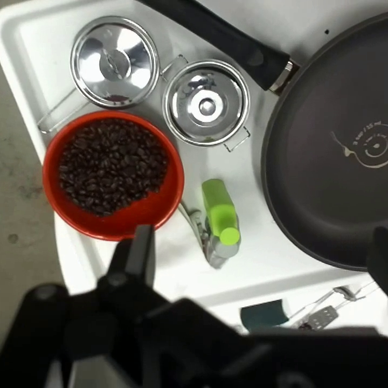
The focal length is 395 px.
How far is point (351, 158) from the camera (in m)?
0.513
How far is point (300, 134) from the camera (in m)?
0.495
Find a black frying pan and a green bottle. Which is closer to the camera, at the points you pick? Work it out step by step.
Black frying pan: at (380, 135), depth ≈ 50.0 cm
Green bottle: at (218, 205), depth ≈ 44.4 cm
Compare the depths: 44.4 < 50.0
Answer: green bottle
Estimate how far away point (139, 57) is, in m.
0.436
